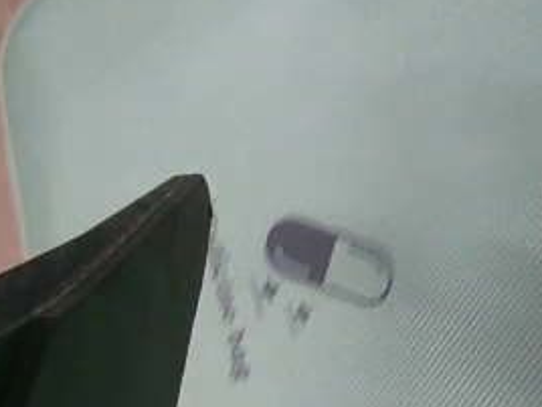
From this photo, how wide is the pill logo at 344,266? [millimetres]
17 millimetres
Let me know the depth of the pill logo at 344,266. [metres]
0.21 metres
